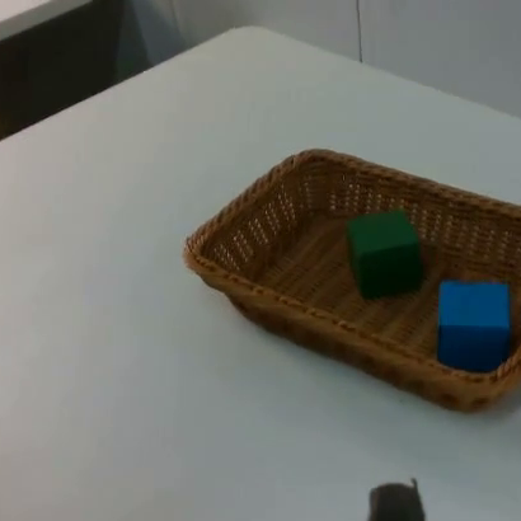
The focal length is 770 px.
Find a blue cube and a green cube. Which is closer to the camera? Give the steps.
Blue cube: pixel (473, 310), depth ≈ 54.9 cm
Green cube: pixel (383, 240), depth ≈ 61.6 cm
Depths: 54.9 < 61.6
Closer: blue cube
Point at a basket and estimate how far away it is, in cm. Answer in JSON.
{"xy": [273, 250], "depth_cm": 69.0}
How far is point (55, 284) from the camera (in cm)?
70.7
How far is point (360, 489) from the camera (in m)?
0.524
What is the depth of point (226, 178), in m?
0.811
